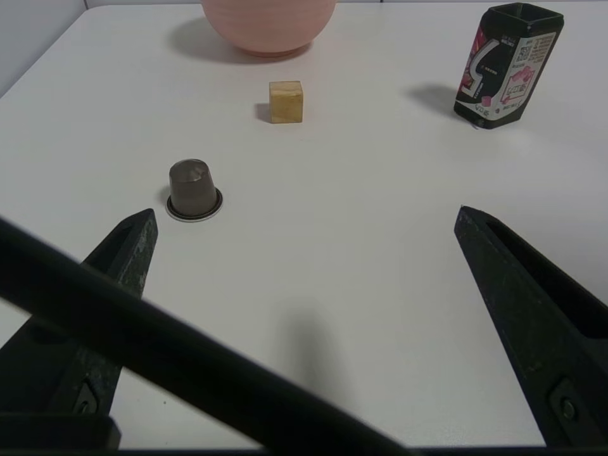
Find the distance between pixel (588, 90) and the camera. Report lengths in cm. 38.6 cm
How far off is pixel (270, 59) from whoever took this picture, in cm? 41.9 cm
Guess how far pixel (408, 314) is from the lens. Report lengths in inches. 8.1 in
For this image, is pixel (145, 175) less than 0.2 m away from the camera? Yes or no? No
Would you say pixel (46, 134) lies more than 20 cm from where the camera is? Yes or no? Yes
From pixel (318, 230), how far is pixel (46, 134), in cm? 23.5 cm
